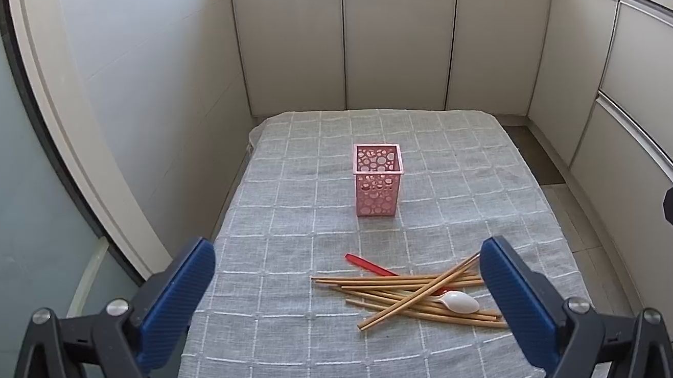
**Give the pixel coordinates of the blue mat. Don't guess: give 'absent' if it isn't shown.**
absent

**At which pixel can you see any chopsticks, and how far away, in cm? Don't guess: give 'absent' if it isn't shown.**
[412, 298], 37.3 centimeters

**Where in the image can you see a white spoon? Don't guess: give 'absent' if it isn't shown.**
[457, 302]

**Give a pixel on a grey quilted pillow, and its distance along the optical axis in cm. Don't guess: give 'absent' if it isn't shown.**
absent

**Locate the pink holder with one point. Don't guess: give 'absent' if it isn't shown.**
[378, 179]

